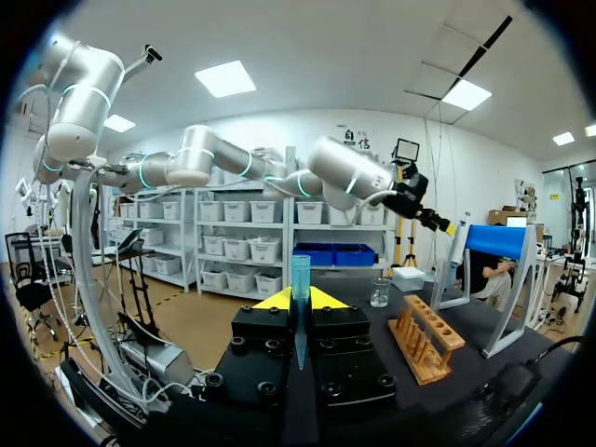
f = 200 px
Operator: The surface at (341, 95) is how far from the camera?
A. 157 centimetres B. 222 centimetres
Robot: B
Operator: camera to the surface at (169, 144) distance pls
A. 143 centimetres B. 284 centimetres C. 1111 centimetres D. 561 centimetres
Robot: B
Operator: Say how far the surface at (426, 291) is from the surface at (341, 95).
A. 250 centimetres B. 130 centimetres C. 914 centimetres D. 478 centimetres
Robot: A
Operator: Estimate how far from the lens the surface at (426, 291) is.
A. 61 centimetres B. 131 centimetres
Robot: A
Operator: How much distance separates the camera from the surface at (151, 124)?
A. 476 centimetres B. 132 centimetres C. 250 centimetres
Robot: C
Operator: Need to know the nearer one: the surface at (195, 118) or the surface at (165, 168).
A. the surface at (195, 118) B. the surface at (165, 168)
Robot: B
